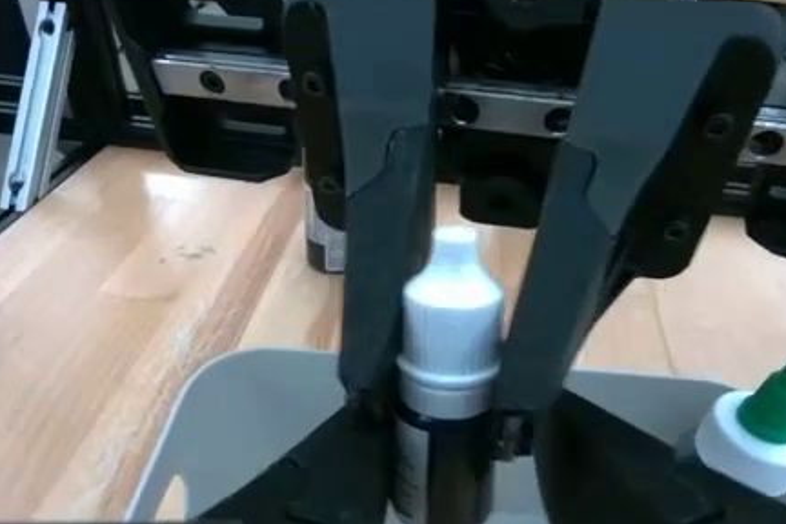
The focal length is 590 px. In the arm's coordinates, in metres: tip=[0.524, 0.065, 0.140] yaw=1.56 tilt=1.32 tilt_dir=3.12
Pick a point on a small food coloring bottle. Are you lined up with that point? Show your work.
Small food coloring bottle: at (448, 401)
Spot straight below the gripper: (463, 403)
Gap right in the image ≈ -0.006 m
Gap up in the image ≈ -0.016 m
Image right, in the arm's axes = (cos(yaw), sin(yaw)) = (cos(1.56), sin(1.56)) = (0.011, 1.000)
Image up, in the arm's axes = (-sin(yaw), cos(yaw)) = (-1.000, 0.011)
Move = gap right × image right + gap up × image up = -0.006 × (0.011, 1.000) + (-0.016) × (-1.000, 0.011) = (0.016, -0.006) m
Goal = tip + move = (0.524, 0.065) + (0.016, -0.006) = (0.540, 0.059) m
Distance to move = √(0.016² + (-0.006)²) = 0.017 m
Lined up (within 0.02 m)? 0.017 < 0.02, so yes
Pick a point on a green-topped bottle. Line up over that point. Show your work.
Green-topped bottle: at (766, 419)
Spot straight below the gripper: (463, 403)
Gap right in the image ≈ 0.086 m
Gap up in the image ≈ 0.030 m (measured in the arm's xy plane; from this camera angle, the point appears below the landing spot)
Image right, in the arm's axes = (cos(yaw), sin(yaw)) = (cos(1.56), sin(1.56)) = (0.011, 1.000)
Image up, in the arm's axes = (-sin(yaw), cos(yaw)) = (-1.000, 0.011)
Move = gap right × image right + gap up × image up = 0.086 × (0.011, 1.000) + 0.030 × (-1.000, 0.011) = (-0.029, 0.086) m
Goal = tip + move = (0.524, 0.065) + (-0.029, 0.086) = (0.495, 0.151) m
Distance to move = √((-0.029)² + 0.086²) = 0.091 m
Already lined up (within 0.02 m)? 0.091 ≥ 0.02, so no
